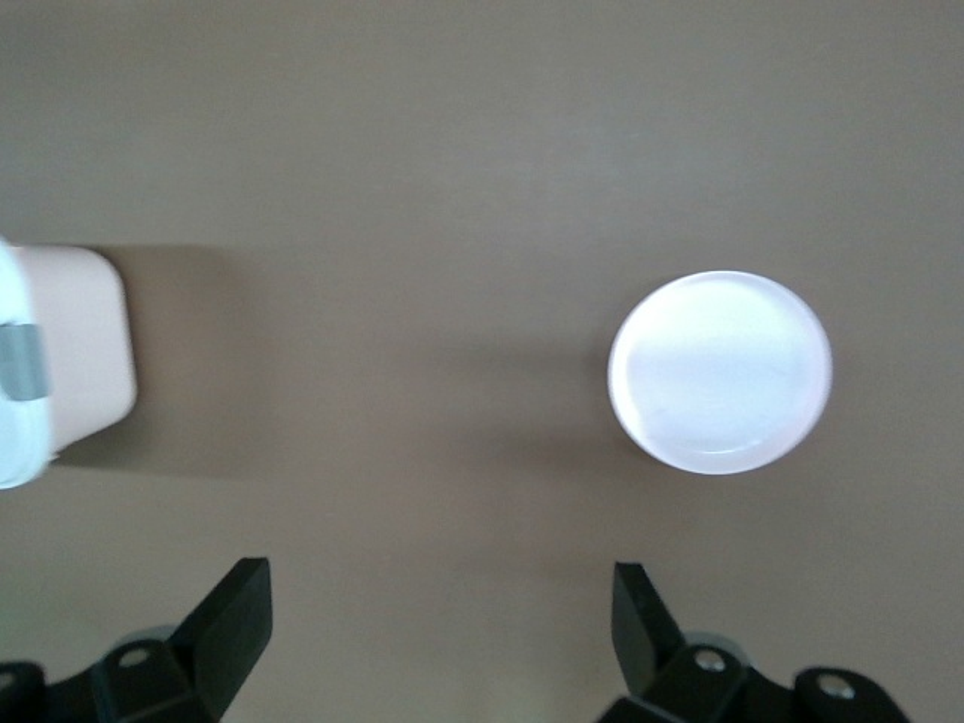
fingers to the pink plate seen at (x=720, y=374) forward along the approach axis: 0.362 meters
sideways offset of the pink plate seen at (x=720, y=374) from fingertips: 0.226 meters right
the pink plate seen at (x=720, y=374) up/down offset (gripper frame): 0.008 meters up
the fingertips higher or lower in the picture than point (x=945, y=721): higher
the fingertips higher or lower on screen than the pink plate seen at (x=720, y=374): lower
